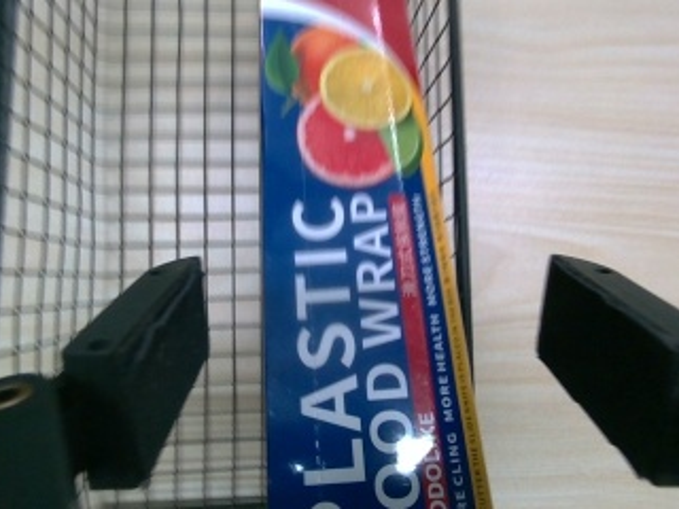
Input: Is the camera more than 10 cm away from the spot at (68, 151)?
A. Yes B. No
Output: A
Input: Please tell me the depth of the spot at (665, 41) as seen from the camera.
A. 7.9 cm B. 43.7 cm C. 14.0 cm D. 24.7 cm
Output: D
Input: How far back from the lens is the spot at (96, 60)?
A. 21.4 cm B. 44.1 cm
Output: A
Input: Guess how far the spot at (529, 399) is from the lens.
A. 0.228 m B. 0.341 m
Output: A
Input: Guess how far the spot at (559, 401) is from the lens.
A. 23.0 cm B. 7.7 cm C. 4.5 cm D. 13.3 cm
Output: A
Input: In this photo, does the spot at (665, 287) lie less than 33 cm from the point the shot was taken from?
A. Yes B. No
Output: A
